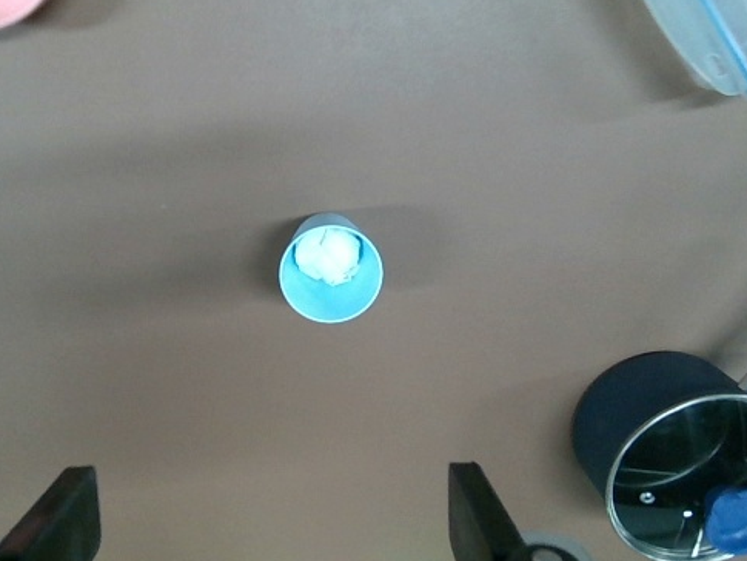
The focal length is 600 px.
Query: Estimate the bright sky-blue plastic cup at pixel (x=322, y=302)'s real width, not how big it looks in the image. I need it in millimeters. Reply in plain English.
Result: My estimate is 82 millimetres.
